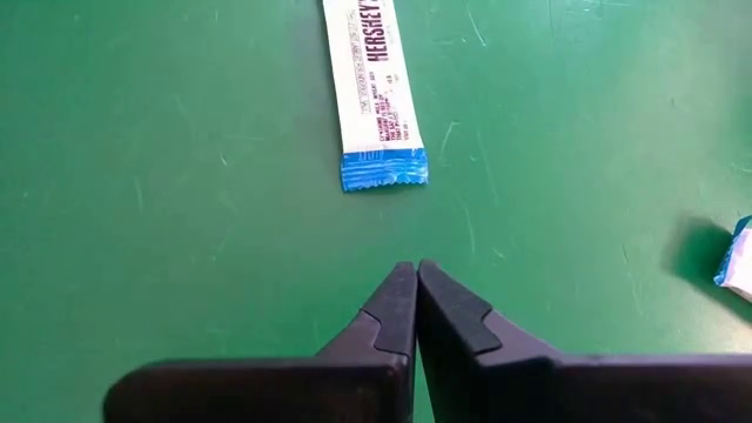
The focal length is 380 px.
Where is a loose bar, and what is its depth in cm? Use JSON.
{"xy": [375, 87], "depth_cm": 14.5}
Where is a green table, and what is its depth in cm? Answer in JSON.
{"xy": [176, 176], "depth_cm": 13.3}
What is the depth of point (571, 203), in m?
0.16
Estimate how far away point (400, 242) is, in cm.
14.2
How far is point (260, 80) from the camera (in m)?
0.14
